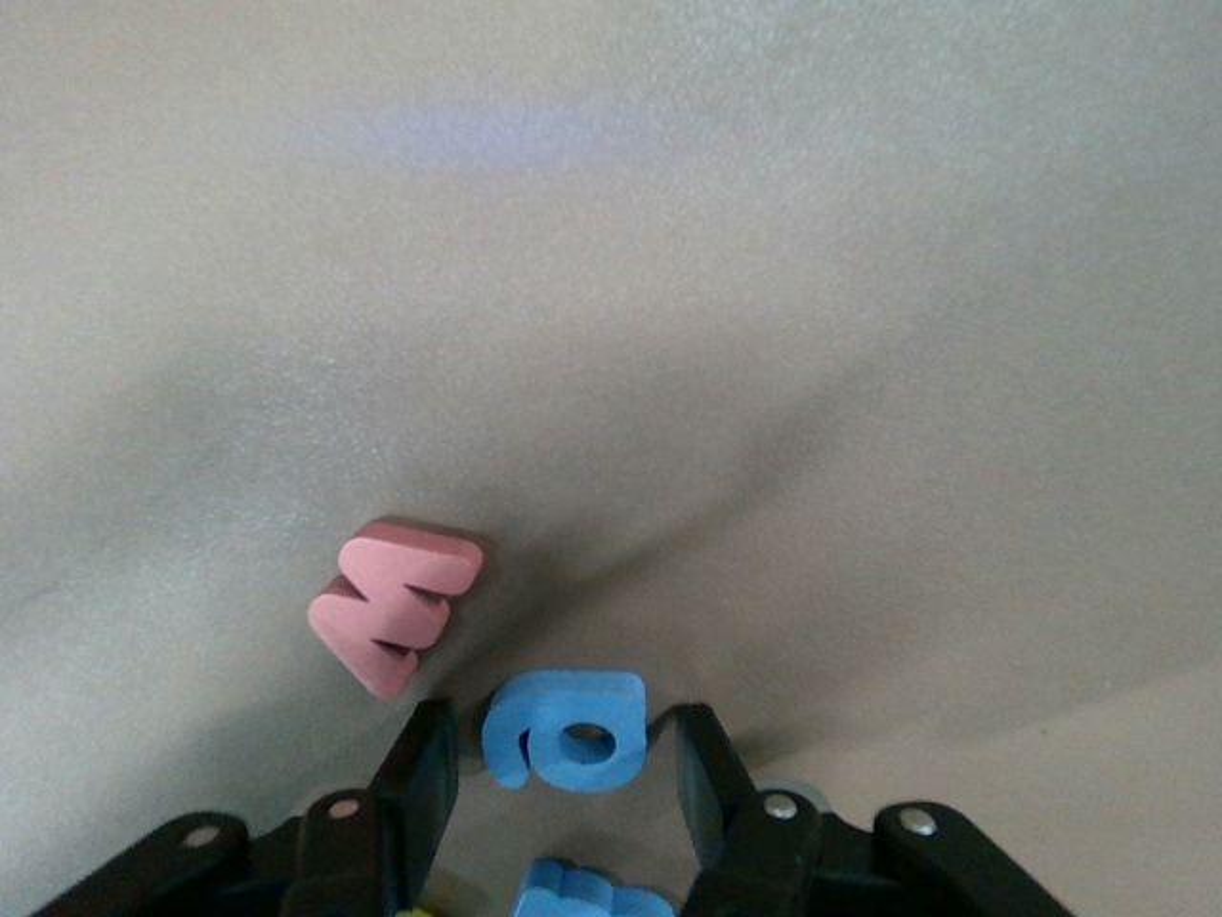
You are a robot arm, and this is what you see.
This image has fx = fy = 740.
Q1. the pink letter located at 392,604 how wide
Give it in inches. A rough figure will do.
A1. Around 1 in.

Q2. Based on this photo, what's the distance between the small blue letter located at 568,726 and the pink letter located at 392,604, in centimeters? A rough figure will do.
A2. Around 4 cm.

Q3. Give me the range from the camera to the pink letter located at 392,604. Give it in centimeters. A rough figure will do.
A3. Around 14 cm.

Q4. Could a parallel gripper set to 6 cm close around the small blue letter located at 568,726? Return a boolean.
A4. True

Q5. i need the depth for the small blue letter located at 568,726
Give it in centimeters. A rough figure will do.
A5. Around 15 cm.

